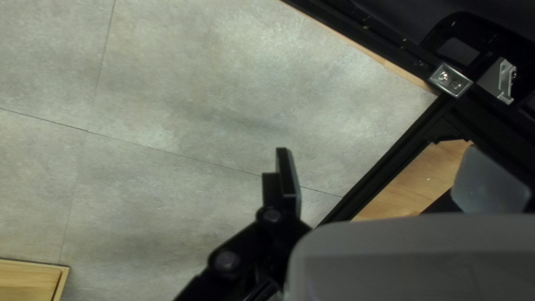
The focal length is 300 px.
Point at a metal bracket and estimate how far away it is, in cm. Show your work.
Position in the image: (451, 80)
Endpoints: (435, 70), (465, 91)
Size in pixels = sqrt((465 - 435)^2 + (91 - 70)^2) = 37 px
Physical size ≈ 3.3 cm
Depth = focal length * physical size / size in pixels = 300 * 3.3 / 37 = 26.8 cm
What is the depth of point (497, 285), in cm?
6.7
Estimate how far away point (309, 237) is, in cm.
8.3
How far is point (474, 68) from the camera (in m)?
0.280
